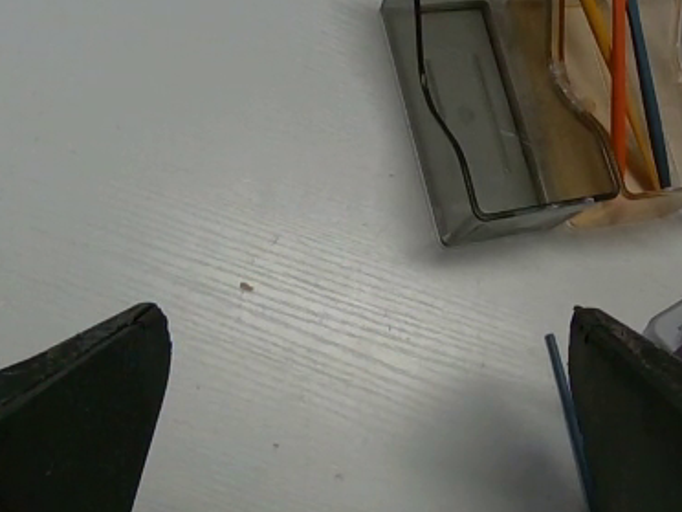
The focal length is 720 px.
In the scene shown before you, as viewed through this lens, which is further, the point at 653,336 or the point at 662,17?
the point at 662,17

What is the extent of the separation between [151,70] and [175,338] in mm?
145

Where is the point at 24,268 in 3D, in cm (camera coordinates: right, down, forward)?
(-15.1, 0.6, 35.5)

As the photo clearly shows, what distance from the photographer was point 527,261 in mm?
401

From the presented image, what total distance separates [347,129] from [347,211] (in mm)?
49

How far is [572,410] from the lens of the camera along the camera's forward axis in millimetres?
382

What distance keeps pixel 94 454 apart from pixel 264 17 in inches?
13.33

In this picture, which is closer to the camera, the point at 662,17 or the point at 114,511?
the point at 114,511

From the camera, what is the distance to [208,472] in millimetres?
345

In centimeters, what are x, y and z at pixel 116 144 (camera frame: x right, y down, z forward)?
(-11.5, -5.8, 37.8)

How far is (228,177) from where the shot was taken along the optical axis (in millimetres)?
384

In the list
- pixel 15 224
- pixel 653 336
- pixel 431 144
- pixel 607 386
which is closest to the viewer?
pixel 607 386

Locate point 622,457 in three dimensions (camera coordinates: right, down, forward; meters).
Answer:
(0.044, 0.032, 0.111)

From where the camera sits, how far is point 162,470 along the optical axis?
342 mm

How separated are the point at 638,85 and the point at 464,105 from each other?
11.0 centimetres

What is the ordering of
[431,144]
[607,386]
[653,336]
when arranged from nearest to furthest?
1. [607,386]
2. [653,336]
3. [431,144]

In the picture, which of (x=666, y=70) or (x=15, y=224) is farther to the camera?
(x=666, y=70)

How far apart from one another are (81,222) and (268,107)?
115mm

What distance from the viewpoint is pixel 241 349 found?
0.362 metres

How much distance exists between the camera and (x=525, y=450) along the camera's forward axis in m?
0.373

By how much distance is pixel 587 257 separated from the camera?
1.339 feet

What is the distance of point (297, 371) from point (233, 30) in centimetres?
19.3

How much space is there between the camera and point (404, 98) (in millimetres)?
413
